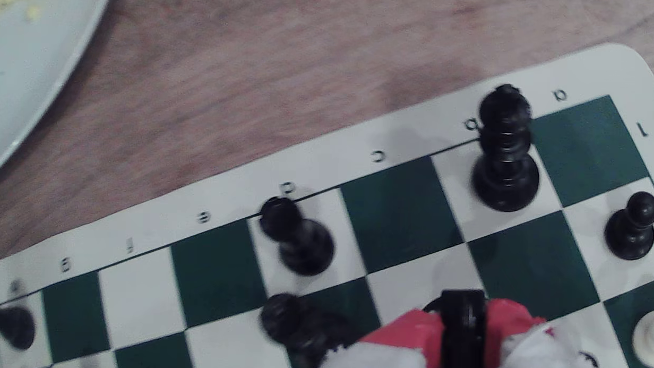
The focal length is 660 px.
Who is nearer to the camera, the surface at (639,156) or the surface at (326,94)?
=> The nearer one is the surface at (639,156).
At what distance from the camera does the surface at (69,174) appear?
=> Around 28.8 cm.
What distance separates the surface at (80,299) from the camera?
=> It's roughly 26.0 cm from the lens.
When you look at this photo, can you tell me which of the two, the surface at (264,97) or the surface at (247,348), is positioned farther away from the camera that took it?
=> The surface at (264,97), it's more distant.
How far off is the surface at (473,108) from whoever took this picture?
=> It's 25.0 cm away.
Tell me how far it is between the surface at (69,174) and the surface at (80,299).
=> 6.3 cm or so.
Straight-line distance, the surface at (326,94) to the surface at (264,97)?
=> About 2.7 cm apart.
